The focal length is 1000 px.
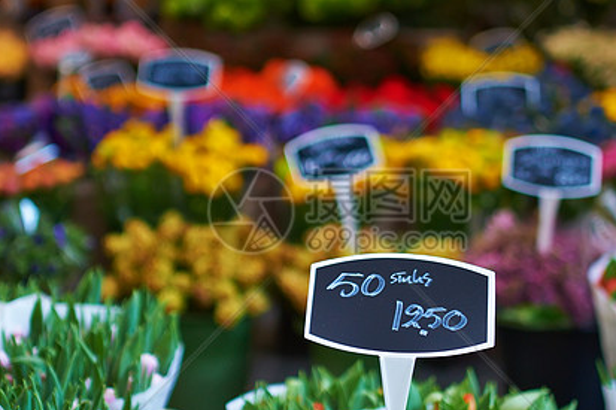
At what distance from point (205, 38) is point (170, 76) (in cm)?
156

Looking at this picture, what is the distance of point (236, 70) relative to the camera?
162 inches

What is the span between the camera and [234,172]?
2646mm

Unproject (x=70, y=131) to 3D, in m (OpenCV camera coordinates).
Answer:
(-0.75, -0.23, 3.20)

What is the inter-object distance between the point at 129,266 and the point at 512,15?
8.47ft

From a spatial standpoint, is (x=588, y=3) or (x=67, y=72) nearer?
(x=67, y=72)

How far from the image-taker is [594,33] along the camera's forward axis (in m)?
4.18

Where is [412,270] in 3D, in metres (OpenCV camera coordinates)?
(0.13, 0.08, 1.24)

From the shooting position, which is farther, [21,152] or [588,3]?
[588,3]

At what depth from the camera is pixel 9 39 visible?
13.5 feet

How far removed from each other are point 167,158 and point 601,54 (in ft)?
6.51

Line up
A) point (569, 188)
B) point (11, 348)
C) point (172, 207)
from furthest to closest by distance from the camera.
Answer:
point (172, 207), point (569, 188), point (11, 348)

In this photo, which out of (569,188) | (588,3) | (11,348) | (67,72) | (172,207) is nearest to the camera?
(11,348)

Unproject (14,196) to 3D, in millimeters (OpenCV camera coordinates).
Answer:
(-743, -23, 2552)

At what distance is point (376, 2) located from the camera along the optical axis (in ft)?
14.1

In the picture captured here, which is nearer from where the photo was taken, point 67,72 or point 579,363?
point 579,363

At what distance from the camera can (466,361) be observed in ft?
9.11

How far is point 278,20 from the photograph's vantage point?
4.45m

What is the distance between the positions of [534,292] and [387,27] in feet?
6.30

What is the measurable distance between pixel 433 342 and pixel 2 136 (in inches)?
94.6

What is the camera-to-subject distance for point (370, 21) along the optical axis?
4339mm

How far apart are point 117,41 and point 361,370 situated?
2720 millimetres

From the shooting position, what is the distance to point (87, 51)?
3.95 m
